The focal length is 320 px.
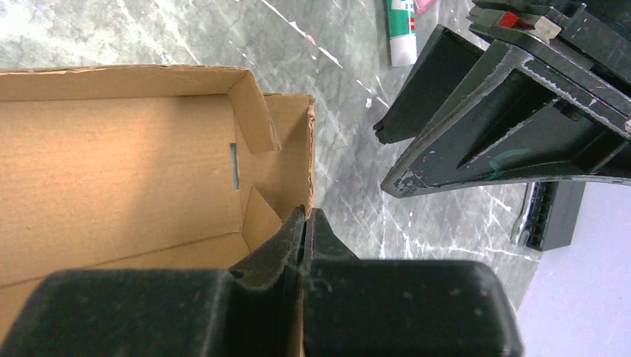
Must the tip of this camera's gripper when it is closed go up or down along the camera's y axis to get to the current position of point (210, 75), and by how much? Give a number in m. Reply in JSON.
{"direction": "up", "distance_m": 0.067}

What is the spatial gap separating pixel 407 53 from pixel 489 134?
13.7 centimetres

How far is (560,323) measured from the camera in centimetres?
47.1

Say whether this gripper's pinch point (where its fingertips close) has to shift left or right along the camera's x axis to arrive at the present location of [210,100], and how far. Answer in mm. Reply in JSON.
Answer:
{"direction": "left", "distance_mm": 58}

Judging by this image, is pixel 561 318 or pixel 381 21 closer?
pixel 381 21

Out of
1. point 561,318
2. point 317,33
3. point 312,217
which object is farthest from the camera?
point 561,318

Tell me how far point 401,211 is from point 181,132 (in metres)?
0.210

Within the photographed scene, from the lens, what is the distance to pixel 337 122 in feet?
0.812

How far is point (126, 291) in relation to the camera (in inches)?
1.26

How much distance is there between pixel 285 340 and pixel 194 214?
0.145 m

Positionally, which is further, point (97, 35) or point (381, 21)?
point (381, 21)

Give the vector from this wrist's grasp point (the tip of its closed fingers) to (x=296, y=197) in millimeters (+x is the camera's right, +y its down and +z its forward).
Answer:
(-7, -8, 22)

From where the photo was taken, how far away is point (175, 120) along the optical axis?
0.178 metres

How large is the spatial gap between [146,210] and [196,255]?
0.121 feet

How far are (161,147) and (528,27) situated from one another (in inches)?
7.05

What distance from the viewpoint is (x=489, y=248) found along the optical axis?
0.416m

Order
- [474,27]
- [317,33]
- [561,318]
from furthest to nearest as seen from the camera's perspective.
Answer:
[561,318], [317,33], [474,27]

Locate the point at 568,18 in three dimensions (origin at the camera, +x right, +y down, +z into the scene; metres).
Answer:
(0.088, -0.056, 0.113)

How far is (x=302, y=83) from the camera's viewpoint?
0.225 meters

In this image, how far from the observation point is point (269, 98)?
0.173 m

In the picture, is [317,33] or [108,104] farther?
[317,33]

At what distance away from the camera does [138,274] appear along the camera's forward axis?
0.033m

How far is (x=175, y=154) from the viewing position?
0.592 feet

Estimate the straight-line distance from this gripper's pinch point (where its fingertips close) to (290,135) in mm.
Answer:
45

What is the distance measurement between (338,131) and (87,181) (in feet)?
0.535

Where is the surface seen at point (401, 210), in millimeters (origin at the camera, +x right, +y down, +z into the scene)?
(76, 32, 308)

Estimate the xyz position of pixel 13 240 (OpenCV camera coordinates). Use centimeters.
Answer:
(-14.6, 3.0, 15.1)
